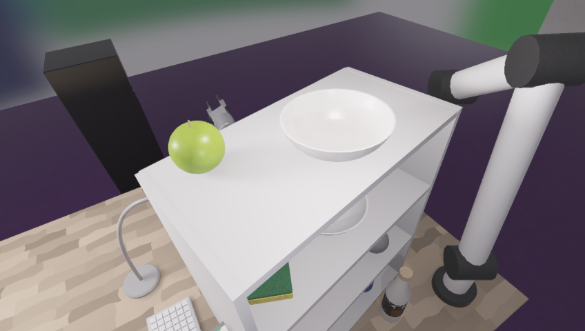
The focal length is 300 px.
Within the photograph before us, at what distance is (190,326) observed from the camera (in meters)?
0.85

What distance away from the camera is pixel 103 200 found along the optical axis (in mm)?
2505

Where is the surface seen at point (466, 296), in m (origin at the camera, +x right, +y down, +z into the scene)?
(0.499, 0.374, 0.853)

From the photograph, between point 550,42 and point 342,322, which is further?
point 342,322

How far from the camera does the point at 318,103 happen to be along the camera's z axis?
52.2cm

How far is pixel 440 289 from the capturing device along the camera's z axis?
87.0 cm

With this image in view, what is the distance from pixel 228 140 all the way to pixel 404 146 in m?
0.29

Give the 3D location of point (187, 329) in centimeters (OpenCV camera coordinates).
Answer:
(-29.8, 46.6, 84.4)

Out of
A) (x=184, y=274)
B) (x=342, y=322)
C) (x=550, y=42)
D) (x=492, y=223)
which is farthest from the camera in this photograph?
(x=184, y=274)

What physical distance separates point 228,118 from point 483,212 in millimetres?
811

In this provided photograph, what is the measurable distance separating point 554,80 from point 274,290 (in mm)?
587

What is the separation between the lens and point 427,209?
225.0 cm

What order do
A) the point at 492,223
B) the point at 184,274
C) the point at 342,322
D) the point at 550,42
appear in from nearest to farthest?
the point at 550,42 < the point at 492,223 < the point at 342,322 < the point at 184,274

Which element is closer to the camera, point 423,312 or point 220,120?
point 423,312

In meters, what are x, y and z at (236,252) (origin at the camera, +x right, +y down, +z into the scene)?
(-0.066, 0.102, 0.348)

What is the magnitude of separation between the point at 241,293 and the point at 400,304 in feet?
1.97

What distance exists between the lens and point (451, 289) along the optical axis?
0.86 meters

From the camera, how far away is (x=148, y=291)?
0.94 meters

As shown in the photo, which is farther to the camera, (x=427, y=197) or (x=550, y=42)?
(x=427, y=197)

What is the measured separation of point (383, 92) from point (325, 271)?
0.37 m

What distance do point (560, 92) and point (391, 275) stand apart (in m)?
0.65

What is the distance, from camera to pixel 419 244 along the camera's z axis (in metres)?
1.02

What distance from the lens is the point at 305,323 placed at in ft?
2.15
